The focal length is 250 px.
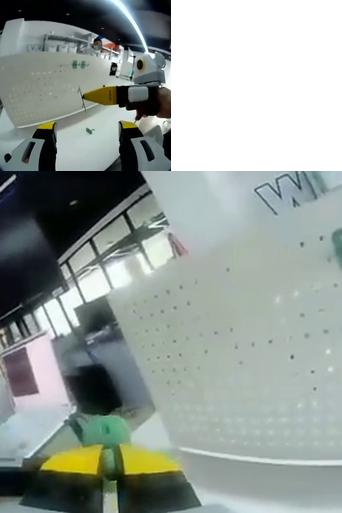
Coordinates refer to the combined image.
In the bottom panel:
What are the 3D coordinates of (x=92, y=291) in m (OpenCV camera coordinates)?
(-1.656, -1.077, 5.075)

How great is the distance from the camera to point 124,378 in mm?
2611

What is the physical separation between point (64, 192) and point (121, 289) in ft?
10.410

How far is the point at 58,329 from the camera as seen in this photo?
5.453 m

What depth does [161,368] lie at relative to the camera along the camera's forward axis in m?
0.463

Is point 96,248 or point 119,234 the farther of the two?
point 96,248

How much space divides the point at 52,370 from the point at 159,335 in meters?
0.413

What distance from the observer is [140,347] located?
0.469 meters

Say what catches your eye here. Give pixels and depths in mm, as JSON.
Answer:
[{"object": "pegboard", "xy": [282, 356], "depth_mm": 317}]

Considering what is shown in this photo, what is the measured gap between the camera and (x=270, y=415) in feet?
1.196

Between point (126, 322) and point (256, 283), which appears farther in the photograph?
point (126, 322)

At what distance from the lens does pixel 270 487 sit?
34.6 centimetres

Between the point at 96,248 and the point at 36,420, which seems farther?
the point at 96,248

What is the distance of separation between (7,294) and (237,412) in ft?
1.976

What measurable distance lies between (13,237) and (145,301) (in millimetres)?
402

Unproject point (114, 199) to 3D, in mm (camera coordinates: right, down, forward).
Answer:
(-788, -2249, 3458)

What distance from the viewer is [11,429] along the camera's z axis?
0.677 metres

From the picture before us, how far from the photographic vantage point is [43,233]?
1.630 feet
